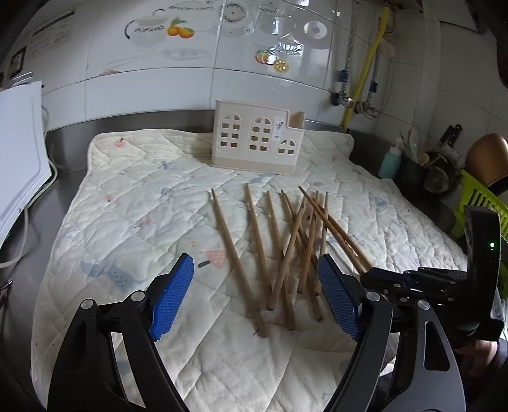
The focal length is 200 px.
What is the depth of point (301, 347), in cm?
13.4
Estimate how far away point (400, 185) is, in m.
0.529
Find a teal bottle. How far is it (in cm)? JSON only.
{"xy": [390, 162], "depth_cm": 54.1}
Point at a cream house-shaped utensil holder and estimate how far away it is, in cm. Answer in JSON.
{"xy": [255, 140], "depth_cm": 38.5}
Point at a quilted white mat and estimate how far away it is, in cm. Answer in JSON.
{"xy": [127, 222], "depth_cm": 22.6}
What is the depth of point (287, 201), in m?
0.330
